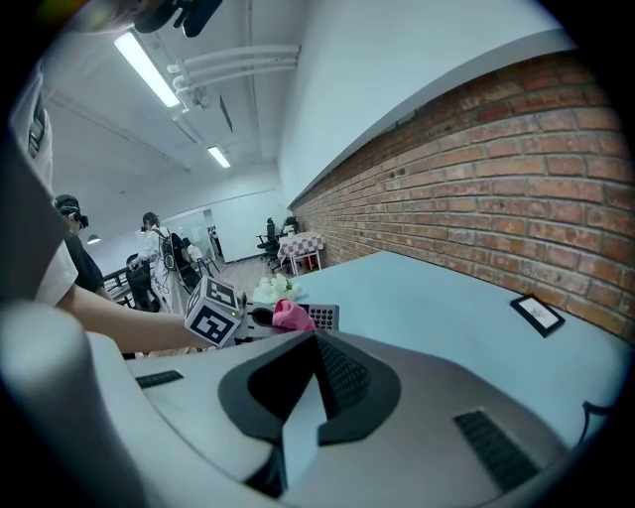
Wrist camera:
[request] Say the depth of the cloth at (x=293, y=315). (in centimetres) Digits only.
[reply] 25.3
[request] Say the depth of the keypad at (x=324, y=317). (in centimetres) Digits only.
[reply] 30.8
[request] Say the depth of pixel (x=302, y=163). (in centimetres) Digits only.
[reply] 172.9
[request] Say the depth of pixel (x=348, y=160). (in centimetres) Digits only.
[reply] 102.4
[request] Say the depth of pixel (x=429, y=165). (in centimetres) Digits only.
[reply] 48.1
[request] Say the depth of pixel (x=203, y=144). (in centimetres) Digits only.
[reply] 206.1
